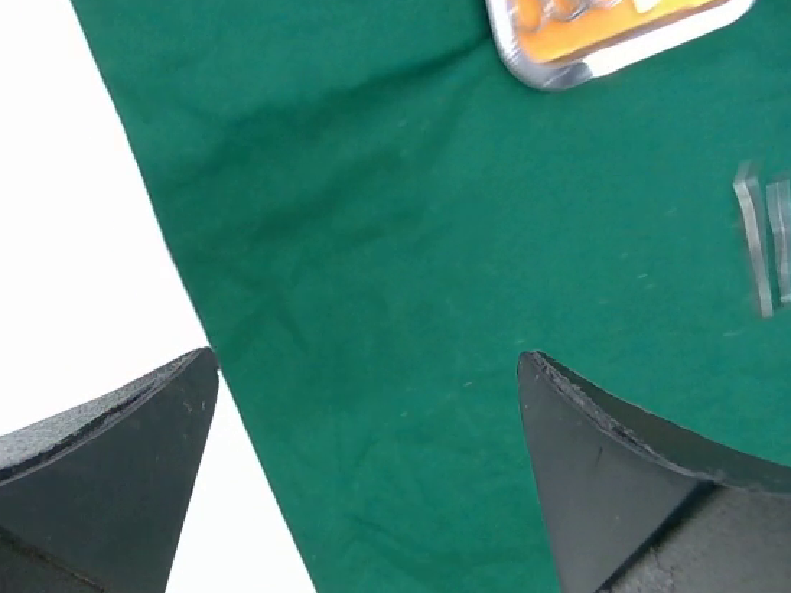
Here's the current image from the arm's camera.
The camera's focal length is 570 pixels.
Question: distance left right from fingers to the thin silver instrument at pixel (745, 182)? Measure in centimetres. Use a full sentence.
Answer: The arm's lateral step to align the jaws with the thin silver instrument at pixel (745, 182) is 24.4 cm right.

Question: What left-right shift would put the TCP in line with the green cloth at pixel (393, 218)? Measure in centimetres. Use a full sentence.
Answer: The side-to-side move that centers the gripper on the green cloth is 0.5 cm right.

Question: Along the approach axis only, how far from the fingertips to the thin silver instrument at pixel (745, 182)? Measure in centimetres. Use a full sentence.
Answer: The thin silver instrument at pixel (745, 182) lies ahead of the gripper tips, along the gripper axis, by 22.4 cm.

